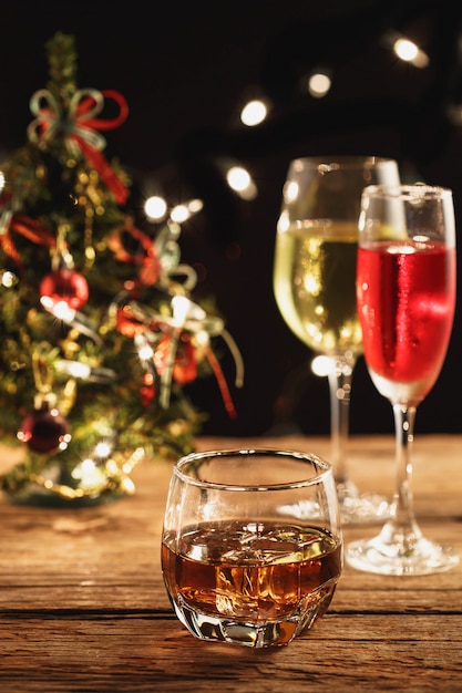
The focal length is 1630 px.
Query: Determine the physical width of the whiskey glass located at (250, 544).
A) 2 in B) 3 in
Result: B) 3 in
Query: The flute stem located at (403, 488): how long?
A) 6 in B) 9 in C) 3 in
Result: C) 3 in
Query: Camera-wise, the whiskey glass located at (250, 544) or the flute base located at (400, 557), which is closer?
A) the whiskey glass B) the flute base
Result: A) the whiskey glass
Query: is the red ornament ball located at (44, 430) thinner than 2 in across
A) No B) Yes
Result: B) Yes
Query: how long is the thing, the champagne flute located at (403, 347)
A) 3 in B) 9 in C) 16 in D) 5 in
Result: B) 9 in
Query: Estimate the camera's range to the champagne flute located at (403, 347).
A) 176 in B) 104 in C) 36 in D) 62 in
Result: C) 36 in
